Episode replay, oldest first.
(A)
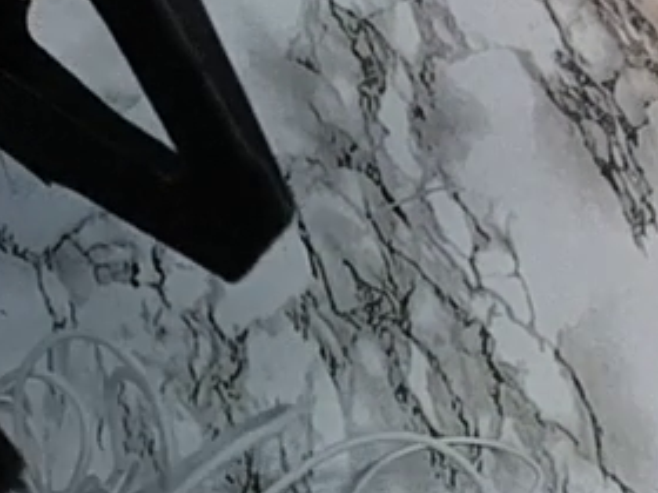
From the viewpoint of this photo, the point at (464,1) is 26.4 cm away.
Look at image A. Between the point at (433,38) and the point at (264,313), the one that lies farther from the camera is the point at (433,38).
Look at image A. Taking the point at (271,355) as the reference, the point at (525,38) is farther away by 5.3 cm.
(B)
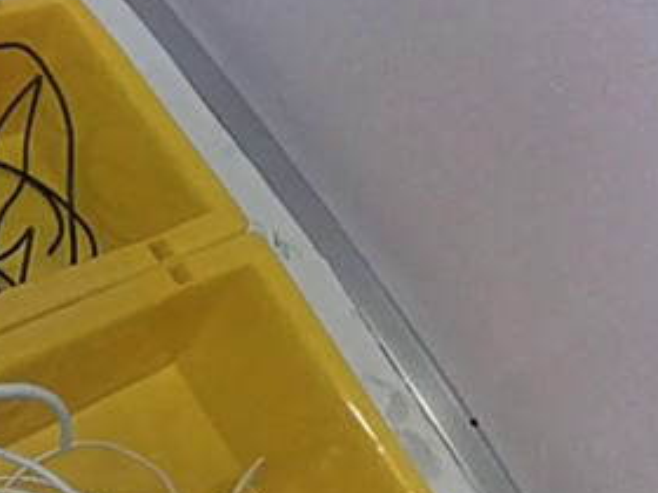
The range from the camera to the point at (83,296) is 21.7 cm.
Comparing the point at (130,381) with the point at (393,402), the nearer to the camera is the point at (130,381).
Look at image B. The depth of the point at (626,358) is 31.5 cm.
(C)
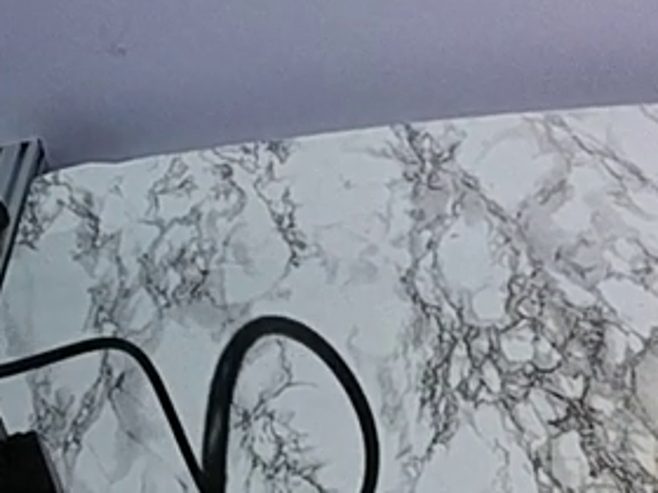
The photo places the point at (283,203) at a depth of 65.3 cm.
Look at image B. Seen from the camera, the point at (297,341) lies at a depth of 24.7 cm.
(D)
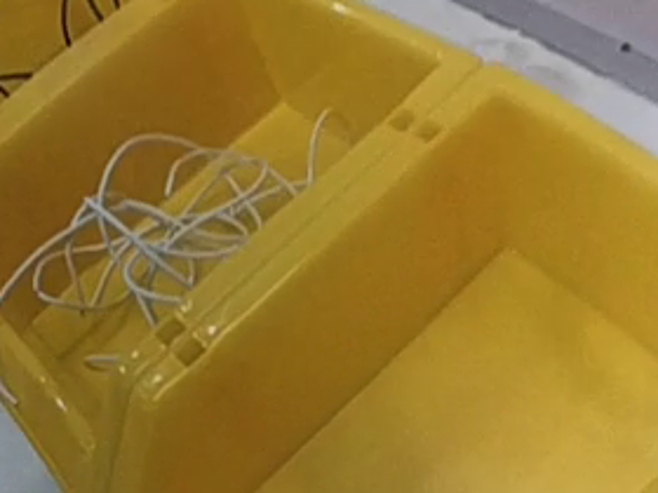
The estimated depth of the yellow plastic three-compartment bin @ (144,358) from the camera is 20.0 cm.
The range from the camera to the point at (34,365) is 24.7 cm.
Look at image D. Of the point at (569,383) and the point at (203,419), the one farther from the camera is the point at (569,383).
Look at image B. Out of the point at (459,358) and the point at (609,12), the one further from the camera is the point at (459,358).
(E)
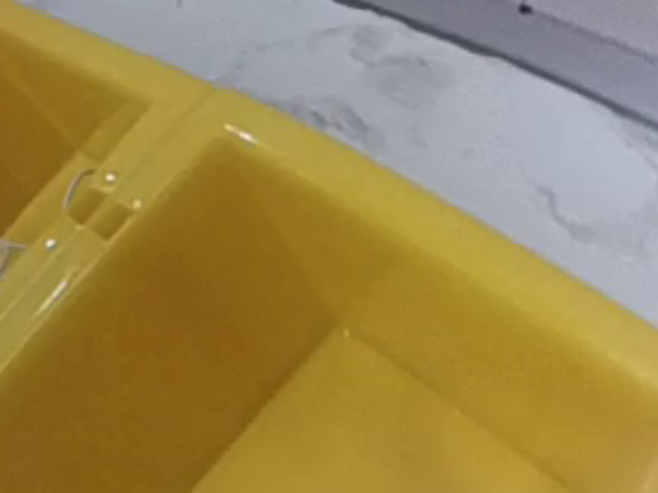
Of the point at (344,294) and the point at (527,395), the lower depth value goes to the point at (527,395).
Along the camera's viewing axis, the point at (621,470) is 13.2 cm out.
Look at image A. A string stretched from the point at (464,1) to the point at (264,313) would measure 12.9 cm.
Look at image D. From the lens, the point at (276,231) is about 21.4 cm away.
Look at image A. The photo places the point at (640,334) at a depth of 22.4 cm.
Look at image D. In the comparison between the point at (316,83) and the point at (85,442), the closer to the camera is the point at (85,442).
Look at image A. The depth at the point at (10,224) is 21.3 cm.
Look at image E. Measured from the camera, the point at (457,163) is 22.6 cm away.
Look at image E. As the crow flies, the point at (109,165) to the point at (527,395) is 8.9 cm.
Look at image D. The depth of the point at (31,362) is 24.8 cm.
